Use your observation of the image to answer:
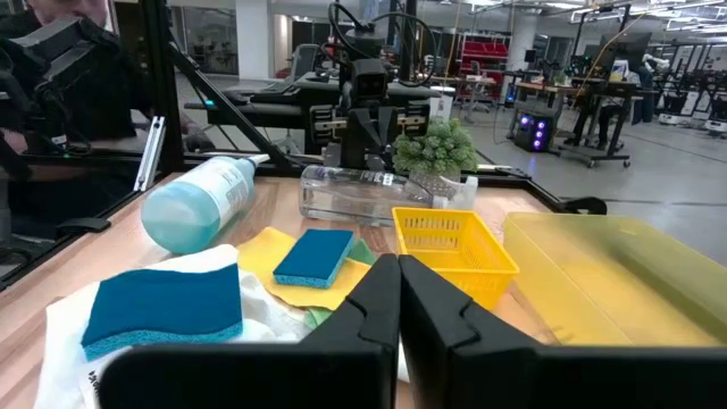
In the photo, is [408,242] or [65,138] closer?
[408,242]

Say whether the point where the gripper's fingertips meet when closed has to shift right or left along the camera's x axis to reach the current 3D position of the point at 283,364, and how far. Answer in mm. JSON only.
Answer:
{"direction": "left", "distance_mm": 18}

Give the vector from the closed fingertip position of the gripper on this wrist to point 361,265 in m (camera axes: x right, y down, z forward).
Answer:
(-0.013, 0.050, 0.322)

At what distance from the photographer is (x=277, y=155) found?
73.8cm

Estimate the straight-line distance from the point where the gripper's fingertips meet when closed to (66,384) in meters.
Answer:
0.259

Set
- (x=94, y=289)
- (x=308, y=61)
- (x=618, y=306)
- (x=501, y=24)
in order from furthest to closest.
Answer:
(x=501, y=24) > (x=308, y=61) > (x=618, y=306) > (x=94, y=289)

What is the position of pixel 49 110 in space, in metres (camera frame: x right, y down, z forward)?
(-0.596, -0.181, 0.698)

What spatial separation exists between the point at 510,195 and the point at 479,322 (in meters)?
0.729

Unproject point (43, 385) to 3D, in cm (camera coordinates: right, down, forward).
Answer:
(-20.5, 11.5, 23.7)

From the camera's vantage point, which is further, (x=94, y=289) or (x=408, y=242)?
(x=408, y=242)

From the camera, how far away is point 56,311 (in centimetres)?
27.1

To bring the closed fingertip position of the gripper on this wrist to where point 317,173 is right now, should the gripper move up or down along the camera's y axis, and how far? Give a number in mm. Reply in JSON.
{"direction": "up", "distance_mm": 69}

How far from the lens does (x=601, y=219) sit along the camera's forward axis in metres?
0.488

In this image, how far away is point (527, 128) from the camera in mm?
4723

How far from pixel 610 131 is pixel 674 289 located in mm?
5679

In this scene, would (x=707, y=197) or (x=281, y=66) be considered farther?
(x=281, y=66)

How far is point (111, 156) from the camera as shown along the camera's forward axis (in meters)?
0.749

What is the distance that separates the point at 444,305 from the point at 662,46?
5.822m

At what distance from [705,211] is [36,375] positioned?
14.280 ft

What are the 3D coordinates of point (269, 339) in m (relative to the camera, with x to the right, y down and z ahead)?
(-0.076, 0.108, 0.302)

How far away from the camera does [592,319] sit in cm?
30.8

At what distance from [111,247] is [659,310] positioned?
25.67 inches

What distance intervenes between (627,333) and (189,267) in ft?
1.425

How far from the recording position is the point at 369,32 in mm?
579

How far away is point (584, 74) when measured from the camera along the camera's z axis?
14.587 ft

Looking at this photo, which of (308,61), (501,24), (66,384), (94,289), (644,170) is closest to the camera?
(66,384)

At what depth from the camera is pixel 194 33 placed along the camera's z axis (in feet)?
14.129
